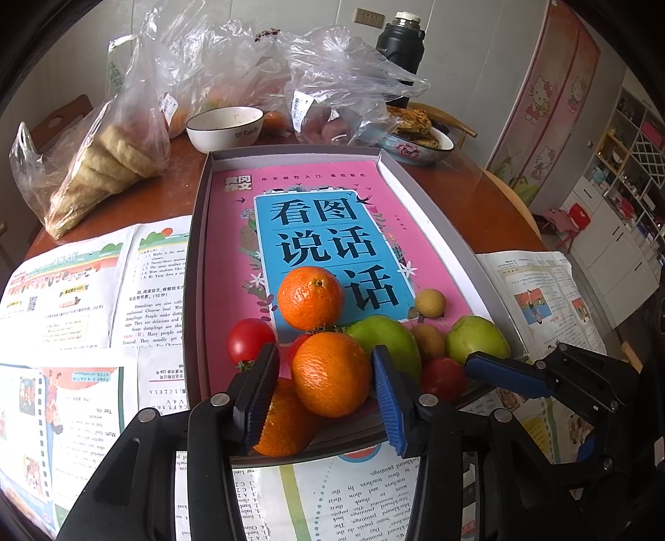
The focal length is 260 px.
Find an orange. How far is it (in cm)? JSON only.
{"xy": [331, 371], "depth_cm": 9.8}
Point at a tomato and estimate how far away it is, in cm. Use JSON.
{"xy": [250, 333], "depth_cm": 13.8}
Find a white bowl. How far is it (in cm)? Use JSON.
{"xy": [211, 137], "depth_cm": 26.4}
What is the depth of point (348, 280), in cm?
20.3
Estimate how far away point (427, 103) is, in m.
0.947
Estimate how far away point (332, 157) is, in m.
0.304
